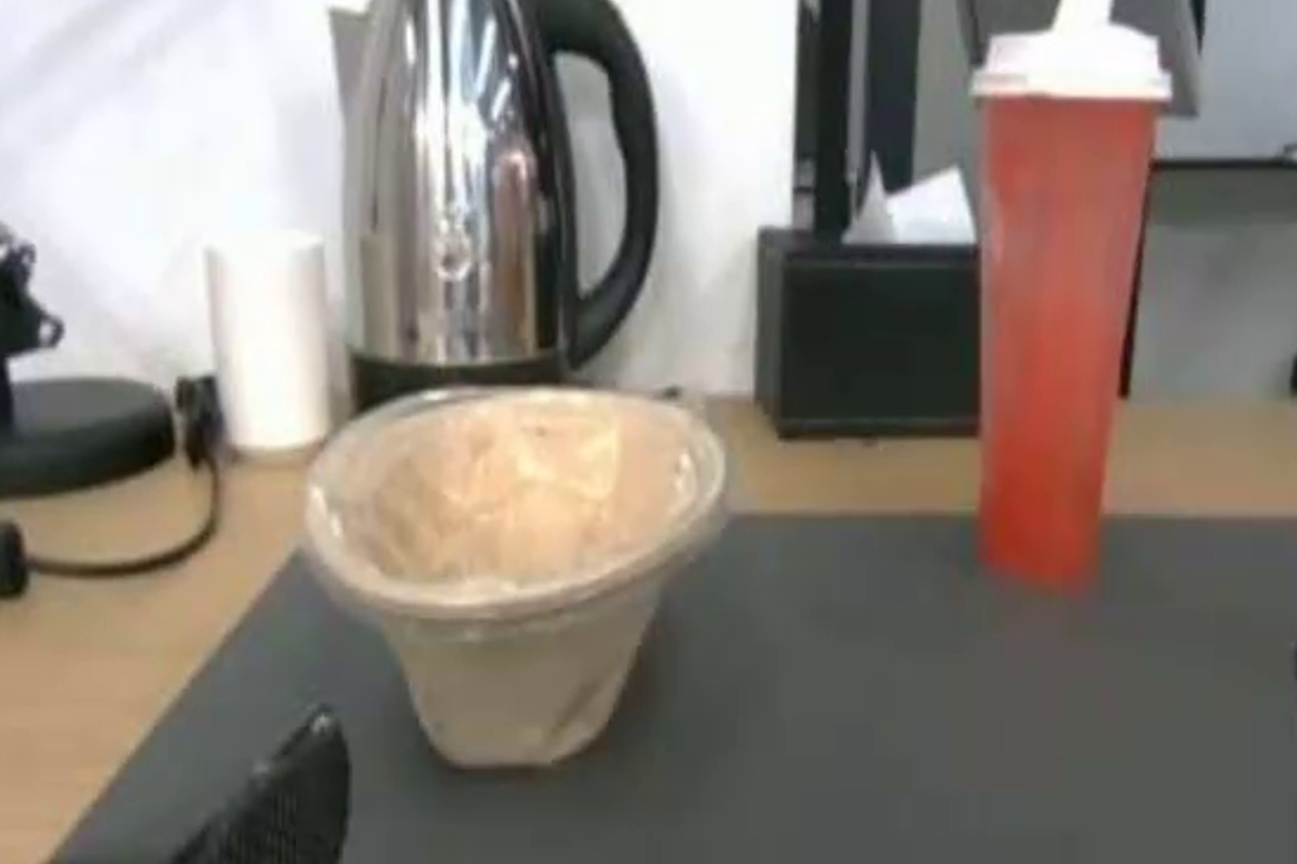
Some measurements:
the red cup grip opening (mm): 62
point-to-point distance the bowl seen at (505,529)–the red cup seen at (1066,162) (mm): 270
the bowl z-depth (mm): 496
